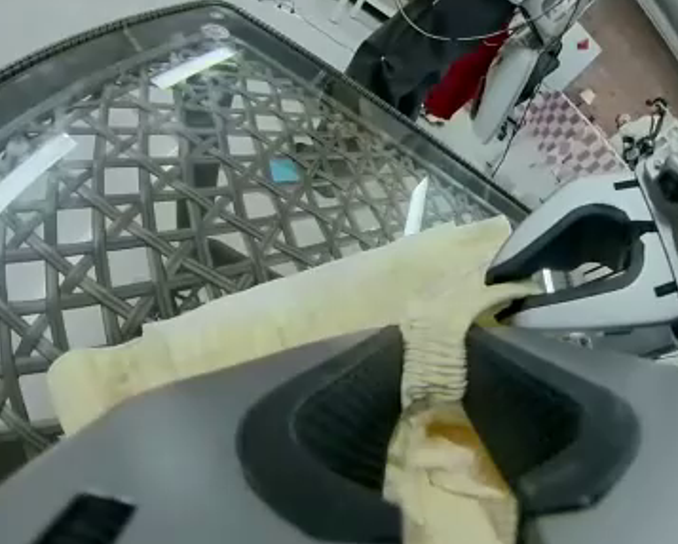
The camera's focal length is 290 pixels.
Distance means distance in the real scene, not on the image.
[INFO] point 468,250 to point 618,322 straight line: 14.1 cm
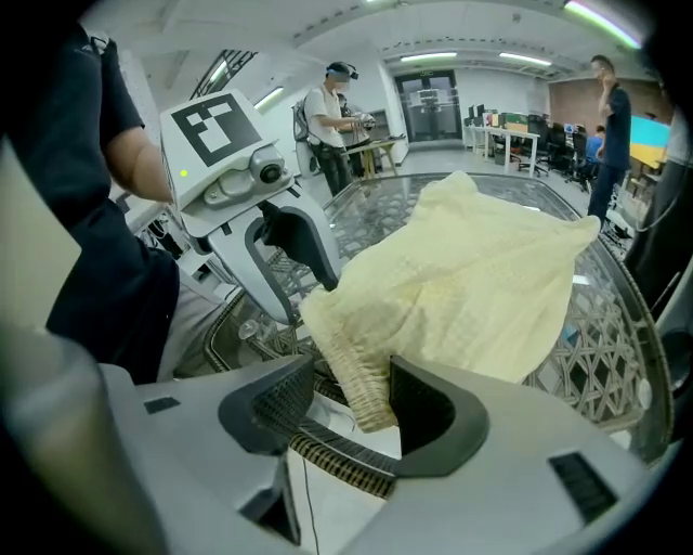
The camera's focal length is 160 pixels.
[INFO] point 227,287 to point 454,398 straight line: 164.3 cm
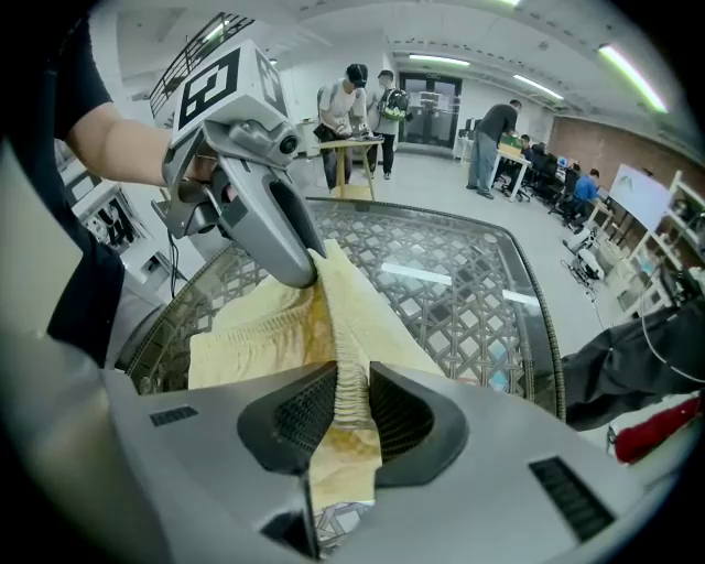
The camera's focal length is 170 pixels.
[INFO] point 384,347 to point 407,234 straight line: 24.3 cm
